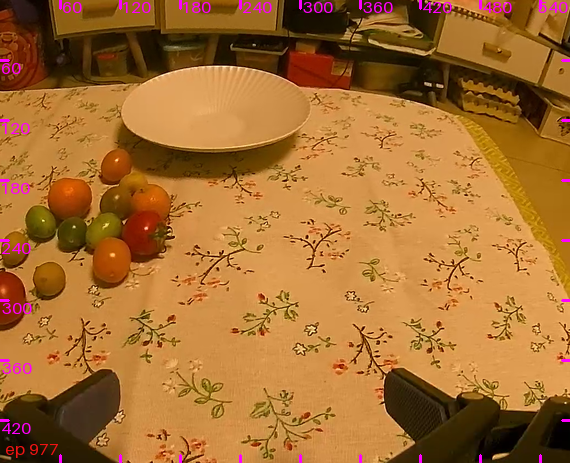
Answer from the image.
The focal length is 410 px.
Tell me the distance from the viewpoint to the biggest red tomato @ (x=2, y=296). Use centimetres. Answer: 24.0 centimetres.
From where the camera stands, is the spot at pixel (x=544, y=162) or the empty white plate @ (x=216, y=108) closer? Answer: The empty white plate @ (x=216, y=108).
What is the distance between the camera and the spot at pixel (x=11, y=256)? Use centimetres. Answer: 28.5 centimetres.
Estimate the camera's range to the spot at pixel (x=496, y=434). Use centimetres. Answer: 7.6 centimetres.
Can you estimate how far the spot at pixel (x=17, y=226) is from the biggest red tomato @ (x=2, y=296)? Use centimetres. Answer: 11.1 centimetres.
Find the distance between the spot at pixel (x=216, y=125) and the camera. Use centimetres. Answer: 46.1 centimetres.
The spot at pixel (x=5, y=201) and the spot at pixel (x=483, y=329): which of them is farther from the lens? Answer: The spot at pixel (x=5, y=201).
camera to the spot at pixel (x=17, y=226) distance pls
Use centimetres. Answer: 32.5 centimetres.
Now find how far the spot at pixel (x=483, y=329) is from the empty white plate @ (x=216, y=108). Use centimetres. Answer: 38.2 centimetres.
